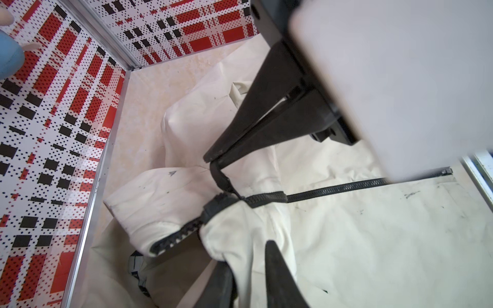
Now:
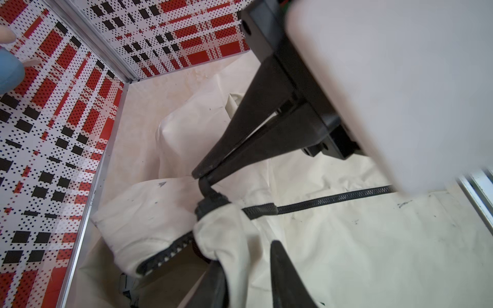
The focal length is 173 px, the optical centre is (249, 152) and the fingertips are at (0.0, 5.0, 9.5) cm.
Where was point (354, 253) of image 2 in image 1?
[359, 243]
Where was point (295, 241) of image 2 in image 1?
[299, 230]
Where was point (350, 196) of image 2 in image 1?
[356, 186]
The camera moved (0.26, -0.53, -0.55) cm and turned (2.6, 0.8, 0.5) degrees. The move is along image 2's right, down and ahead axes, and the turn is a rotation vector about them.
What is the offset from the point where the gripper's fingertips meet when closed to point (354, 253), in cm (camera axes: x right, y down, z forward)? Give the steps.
Same point in image 1: (359, 243)
Lens distortion: small
Without the rotation = (359, 243) rotated by (-2.6, -0.8, -0.5) degrees = (359, 251)
Shift in x = 359 - 354 = 5 px, too small to triangulate
Estimated depth ~ 26.3 cm
Right of the camera ~ 16.1 cm
Down from the camera ~ 14.5 cm
From the fingertips = (right, down, depth) - fingertips = (16.1, 14.5, 26.3) - (0.0, 5.0, 9.5) = (16.1, 9.5, 16.8) cm
Between the fingers? no
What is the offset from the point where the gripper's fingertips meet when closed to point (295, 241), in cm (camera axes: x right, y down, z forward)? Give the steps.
Same point in image 1: (299, 230)
Lens distortion: small
Without the rotation = (299, 230) rotated by (-2.6, -0.8, -0.5) degrees = (298, 239)
Shift in x = 298 - 295 = 3 px, too small to triangulate
Estimated depth ~ 28.2 cm
Right of the camera ~ 7.6 cm
Down from the camera ~ 13.6 cm
From the fingertips = (right, down, depth) - fingertips = (7.6, 13.6, 28.2) - (0.0, 5.0, 9.5) = (7.6, 8.6, 18.7) cm
Between the fingers? no
